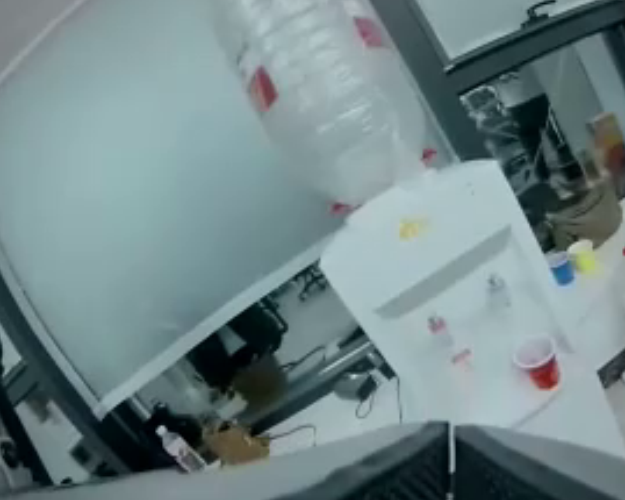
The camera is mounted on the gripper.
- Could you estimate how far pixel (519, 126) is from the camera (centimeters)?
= 115.2
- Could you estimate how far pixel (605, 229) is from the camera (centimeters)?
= 81.4
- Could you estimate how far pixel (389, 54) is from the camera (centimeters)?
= 51.2
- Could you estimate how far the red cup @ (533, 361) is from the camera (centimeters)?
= 48.3
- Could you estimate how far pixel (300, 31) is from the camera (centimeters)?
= 49.5
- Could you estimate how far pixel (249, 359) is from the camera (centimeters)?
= 137.8
